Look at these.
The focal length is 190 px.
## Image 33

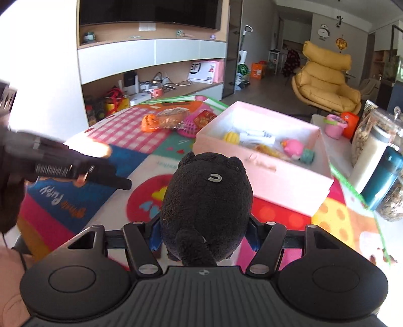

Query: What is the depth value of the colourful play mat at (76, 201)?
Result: approx. 23.6 centimeters
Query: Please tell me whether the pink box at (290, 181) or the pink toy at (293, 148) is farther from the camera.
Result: the pink toy
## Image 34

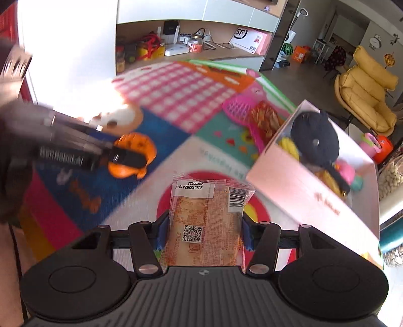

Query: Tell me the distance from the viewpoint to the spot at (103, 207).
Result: approx. 18.2 centimeters
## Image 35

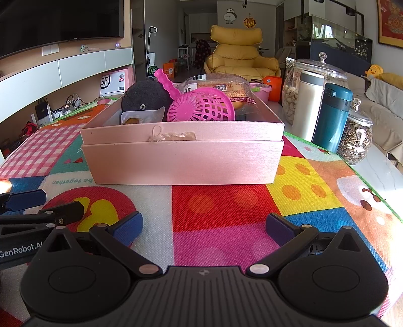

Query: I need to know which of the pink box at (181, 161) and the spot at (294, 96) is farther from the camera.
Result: the spot at (294, 96)
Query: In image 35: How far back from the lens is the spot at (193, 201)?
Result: approx. 17.3 centimeters
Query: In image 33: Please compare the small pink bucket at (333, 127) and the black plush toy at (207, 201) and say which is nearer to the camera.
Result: the black plush toy
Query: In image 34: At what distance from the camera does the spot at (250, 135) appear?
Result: approx. 30.8 centimeters
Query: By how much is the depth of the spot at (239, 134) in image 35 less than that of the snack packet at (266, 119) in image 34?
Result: 13.8 centimeters
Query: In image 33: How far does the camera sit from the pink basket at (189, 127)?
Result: approx. 39.1 centimeters
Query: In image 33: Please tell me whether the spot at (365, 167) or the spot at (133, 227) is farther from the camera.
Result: the spot at (365, 167)
